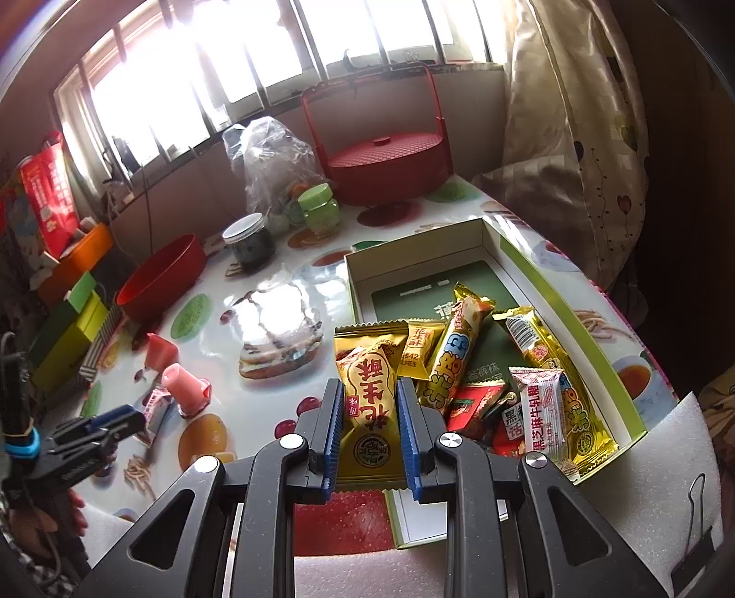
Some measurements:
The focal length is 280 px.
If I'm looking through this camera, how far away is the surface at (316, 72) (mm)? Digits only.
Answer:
456
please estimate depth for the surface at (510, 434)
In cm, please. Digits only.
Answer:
13.4
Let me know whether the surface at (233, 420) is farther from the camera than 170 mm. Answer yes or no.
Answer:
Yes.
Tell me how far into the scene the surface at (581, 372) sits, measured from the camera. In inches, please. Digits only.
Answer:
6.0
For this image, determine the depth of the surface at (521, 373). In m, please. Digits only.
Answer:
0.141
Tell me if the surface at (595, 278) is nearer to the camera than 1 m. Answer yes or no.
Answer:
Yes.
